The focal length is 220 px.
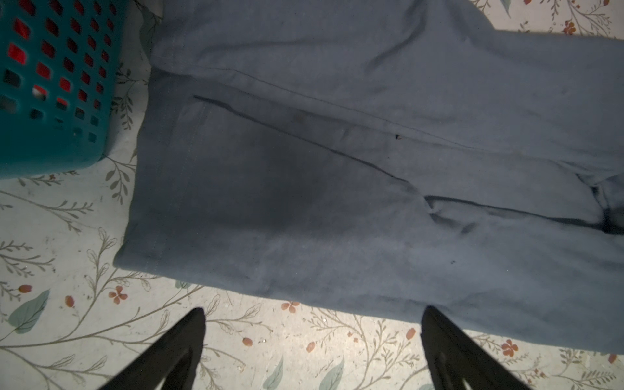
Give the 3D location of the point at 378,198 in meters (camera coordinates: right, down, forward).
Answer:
(0.053, 0.002, 0.175)

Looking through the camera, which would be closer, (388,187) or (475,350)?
(475,350)

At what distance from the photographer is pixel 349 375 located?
17.6 centimetres

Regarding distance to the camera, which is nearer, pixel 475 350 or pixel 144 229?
pixel 475 350

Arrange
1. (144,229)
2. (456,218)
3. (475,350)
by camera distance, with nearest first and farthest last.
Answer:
(475,350) < (144,229) < (456,218)

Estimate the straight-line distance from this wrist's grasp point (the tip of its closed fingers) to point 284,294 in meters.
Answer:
0.084

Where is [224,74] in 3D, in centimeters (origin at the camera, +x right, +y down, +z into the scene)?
(-6.8, -8.8, 17.1)

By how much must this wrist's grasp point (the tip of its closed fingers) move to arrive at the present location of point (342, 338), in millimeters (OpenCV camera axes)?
(25, 57, 82)

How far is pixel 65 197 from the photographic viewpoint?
0.163 m

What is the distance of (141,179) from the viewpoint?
16.5 centimetres

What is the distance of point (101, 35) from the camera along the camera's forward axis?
14.3cm

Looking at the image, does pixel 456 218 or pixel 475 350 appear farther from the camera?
pixel 456 218

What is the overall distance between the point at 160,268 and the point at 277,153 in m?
0.114

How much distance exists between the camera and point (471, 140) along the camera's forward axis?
0.599 ft

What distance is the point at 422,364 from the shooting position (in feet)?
0.596

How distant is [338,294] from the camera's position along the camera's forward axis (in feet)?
0.574

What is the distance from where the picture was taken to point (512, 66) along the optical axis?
0.606ft

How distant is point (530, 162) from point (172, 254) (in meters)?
0.299

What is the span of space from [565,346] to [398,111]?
236 millimetres

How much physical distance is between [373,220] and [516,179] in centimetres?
13.0

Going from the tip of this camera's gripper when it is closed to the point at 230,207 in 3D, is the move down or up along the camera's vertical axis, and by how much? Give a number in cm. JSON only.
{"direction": "up", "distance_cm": 4.2}

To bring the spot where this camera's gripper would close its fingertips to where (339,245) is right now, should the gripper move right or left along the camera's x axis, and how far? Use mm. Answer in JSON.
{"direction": "right", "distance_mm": 22}

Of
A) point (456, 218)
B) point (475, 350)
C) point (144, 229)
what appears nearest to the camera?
point (475, 350)

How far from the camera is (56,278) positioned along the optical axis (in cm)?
16.1

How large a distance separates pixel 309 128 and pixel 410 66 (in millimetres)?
97

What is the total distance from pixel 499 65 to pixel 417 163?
10.4 cm

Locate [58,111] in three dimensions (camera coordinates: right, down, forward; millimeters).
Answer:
(-138, -43, 119)
